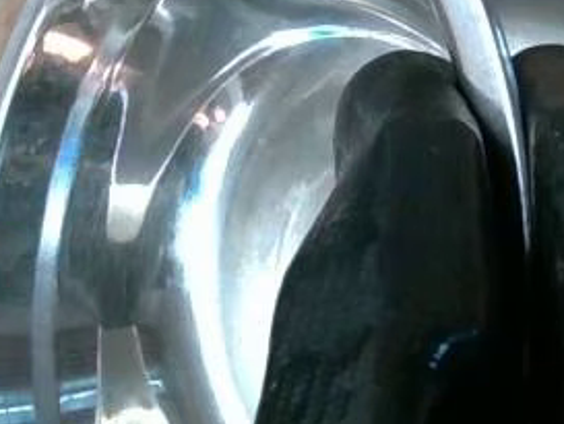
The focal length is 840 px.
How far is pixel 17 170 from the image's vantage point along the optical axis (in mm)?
193

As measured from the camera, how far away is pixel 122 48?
0.18 meters

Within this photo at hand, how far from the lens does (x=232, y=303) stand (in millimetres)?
184

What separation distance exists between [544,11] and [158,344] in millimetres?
109

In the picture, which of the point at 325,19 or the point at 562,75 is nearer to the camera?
the point at 562,75

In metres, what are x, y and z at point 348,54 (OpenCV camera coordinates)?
(0.013, -0.030, 0.160)

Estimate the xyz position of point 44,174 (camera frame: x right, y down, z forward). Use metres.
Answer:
(-0.051, -0.009, 0.195)

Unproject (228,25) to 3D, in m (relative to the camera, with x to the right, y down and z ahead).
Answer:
(-0.011, -0.038, 0.173)

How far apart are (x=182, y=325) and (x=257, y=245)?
2.5cm

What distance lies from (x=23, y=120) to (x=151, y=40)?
33 millimetres

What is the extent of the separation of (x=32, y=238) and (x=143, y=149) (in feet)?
0.10

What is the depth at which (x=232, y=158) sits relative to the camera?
184mm

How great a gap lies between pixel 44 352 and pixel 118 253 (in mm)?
26

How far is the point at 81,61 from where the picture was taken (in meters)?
0.19

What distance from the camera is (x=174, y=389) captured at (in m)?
0.19

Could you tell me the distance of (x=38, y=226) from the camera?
0.645ft

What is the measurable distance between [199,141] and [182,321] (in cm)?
3.9

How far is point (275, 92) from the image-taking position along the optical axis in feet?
0.57

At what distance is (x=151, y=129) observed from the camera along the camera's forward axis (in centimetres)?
19.0

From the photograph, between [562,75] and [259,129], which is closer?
[562,75]
